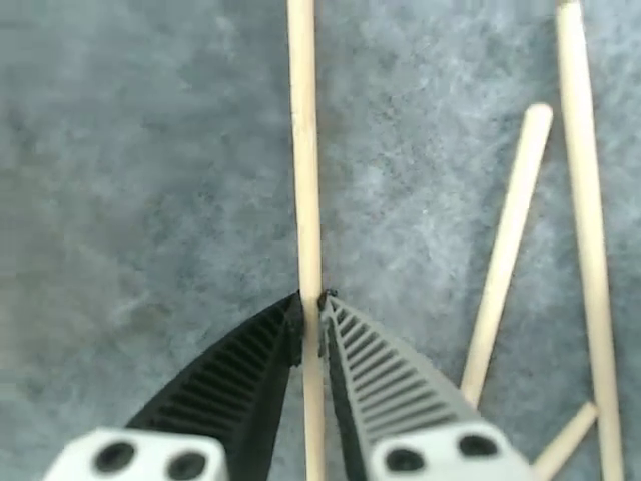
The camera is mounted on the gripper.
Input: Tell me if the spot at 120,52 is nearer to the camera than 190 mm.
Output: Yes
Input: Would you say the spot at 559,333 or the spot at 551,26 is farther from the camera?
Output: The spot at 559,333.
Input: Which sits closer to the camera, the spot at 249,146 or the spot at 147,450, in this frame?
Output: Should be the spot at 147,450.
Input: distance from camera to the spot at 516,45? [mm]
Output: The camera is 103 mm from the spot at 516,45.
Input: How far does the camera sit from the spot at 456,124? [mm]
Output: Somewhere near 110 mm.
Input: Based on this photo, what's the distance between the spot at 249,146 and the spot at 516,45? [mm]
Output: Close to 67 mm.
